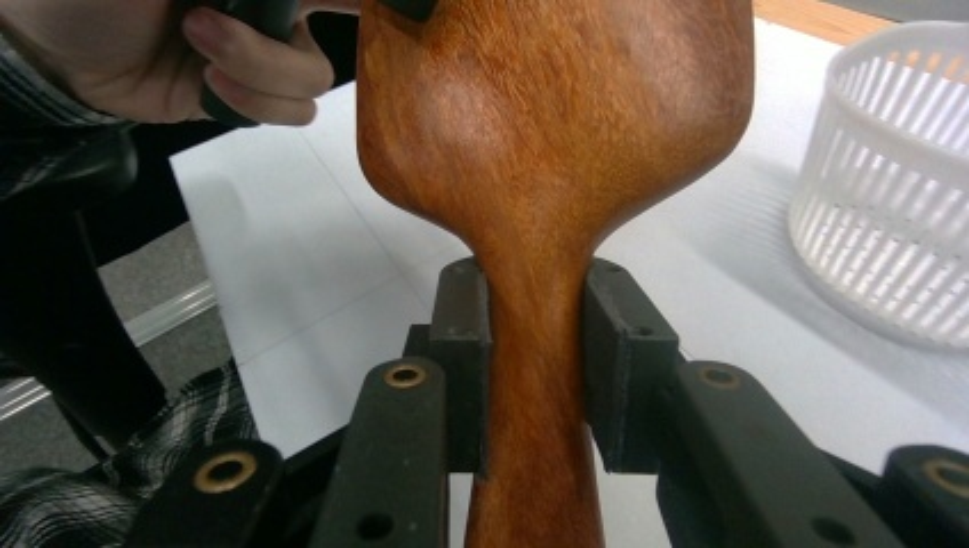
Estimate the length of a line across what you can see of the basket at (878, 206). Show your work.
Physical size ≈ 14.5 cm
Edge pixels: (878, 33), (878, 329)
Size in pixels = 329 − 33 = 296 px
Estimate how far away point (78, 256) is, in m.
0.359
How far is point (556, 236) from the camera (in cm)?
8.3
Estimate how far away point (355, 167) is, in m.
0.386
